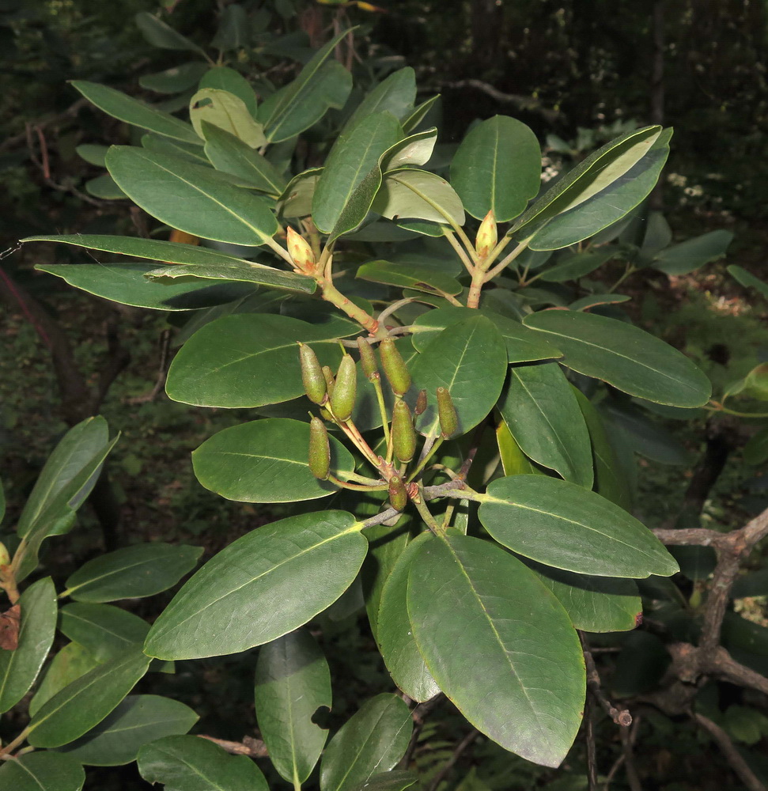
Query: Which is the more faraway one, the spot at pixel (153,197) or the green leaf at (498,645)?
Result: spot at pixel (153,197)
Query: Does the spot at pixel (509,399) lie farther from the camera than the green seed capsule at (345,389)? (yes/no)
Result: Yes
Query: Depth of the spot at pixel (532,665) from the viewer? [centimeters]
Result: 38.7
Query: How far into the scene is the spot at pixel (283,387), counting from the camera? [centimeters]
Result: 45.2
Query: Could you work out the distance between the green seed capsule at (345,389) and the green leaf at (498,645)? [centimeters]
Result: 10.8
